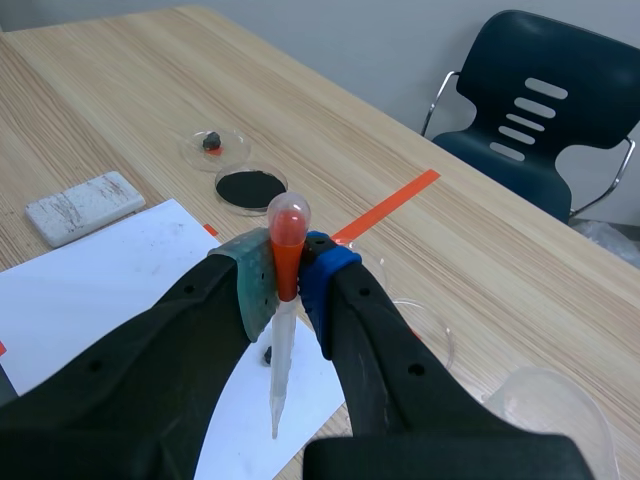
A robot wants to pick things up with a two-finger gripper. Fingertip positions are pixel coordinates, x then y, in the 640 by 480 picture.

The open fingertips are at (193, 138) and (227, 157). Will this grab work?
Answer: Yes

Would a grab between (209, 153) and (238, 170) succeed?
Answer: No

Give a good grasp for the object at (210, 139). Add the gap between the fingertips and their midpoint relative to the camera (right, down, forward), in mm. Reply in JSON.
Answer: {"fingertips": [[200, 137], [227, 153]], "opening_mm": 50, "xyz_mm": [-153, -125, 531]}

